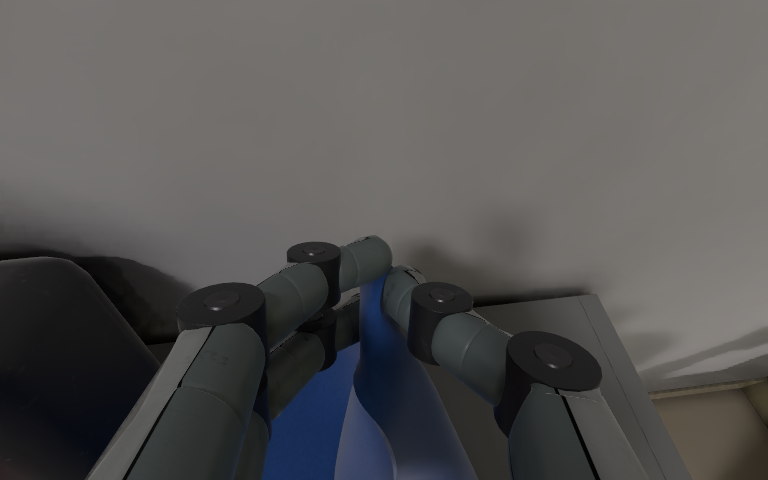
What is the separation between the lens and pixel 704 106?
0.558ft

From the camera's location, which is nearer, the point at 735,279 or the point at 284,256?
the point at 284,256

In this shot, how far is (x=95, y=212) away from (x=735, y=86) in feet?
1.049

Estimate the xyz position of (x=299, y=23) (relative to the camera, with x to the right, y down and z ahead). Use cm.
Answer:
(-2.9, -7.5, 12.1)

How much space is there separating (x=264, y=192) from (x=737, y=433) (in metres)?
1.379

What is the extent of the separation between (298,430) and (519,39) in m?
0.273

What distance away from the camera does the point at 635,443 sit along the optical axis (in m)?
0.249

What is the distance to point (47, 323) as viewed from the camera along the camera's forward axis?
0.161 meters

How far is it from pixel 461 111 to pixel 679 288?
1.153 feet

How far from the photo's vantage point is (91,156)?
155mm

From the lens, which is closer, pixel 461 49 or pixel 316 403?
pixel 461 49

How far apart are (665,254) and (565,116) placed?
20.9cm

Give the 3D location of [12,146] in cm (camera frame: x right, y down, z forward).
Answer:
(-15.6, -3.9, 14.6)

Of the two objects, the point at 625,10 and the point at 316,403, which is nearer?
the point at 625,10

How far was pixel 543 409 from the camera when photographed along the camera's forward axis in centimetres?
6.6

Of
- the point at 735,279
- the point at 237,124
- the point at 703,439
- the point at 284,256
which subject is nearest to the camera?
the point at 237,124

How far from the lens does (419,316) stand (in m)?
0.100

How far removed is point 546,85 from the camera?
151 millimetres

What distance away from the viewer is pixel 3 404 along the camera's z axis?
141mm

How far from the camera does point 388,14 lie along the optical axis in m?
0.122

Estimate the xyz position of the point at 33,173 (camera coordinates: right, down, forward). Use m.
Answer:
(-0.159, -0.030, 0.158)

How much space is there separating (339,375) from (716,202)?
29.2 centimetres

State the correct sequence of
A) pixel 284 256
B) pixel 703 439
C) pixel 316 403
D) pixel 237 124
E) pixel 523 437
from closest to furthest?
pixel 523 437, pixel 237 124, pixel 284 256, pixel 316 403, pixel 703 439
